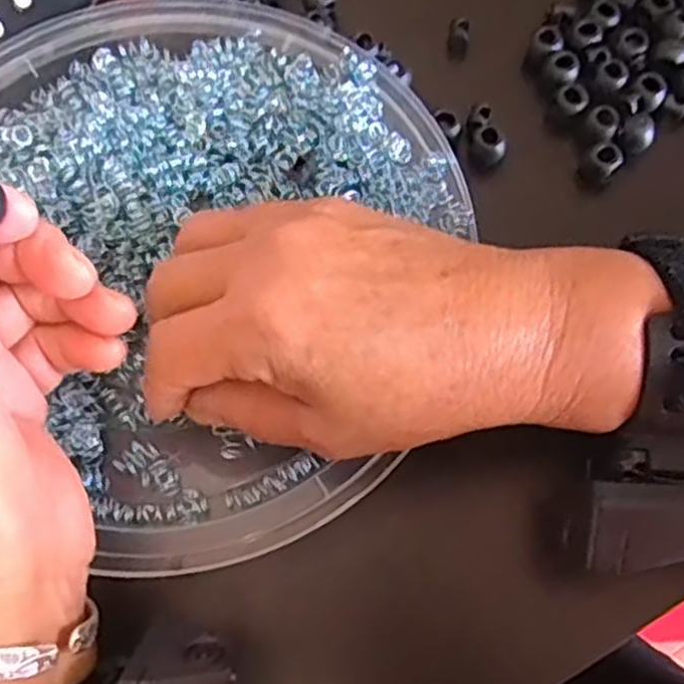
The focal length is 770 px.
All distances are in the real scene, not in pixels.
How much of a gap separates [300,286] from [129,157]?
130 mm

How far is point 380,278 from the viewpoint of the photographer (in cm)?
22.7

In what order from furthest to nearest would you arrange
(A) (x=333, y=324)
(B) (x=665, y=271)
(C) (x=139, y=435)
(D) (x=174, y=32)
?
1. (D) (x=174, y=32)
2. (C) (x=139, y=435)
3. (B) (x=665, y=271)
4. (A) (x=333, y=324)

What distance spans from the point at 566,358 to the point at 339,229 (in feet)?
0.253

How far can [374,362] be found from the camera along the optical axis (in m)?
0.218

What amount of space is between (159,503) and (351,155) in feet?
0.506

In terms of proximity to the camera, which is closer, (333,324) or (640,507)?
(333,324)

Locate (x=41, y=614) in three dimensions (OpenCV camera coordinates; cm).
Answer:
(-7.4, 6.7, 18.5)

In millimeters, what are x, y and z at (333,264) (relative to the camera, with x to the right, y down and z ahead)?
(-2, -22, 226)

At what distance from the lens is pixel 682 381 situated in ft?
0.731

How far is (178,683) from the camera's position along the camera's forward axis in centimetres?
18.9

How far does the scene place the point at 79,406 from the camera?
283 mm

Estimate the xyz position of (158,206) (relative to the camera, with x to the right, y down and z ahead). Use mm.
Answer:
(-72, -53, 308)

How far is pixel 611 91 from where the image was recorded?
1.098 feet

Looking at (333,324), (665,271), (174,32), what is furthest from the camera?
(174,32)

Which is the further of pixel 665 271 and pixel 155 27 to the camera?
pixel 155 27

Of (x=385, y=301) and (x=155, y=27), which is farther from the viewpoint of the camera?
(x=155, y=27)

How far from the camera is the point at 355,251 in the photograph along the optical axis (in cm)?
23.1

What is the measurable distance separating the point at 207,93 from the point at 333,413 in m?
0.165

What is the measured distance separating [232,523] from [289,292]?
0.313 ft

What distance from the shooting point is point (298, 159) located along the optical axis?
1.031ft

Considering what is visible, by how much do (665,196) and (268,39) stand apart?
182 mm

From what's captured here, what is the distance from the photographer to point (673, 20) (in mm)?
345
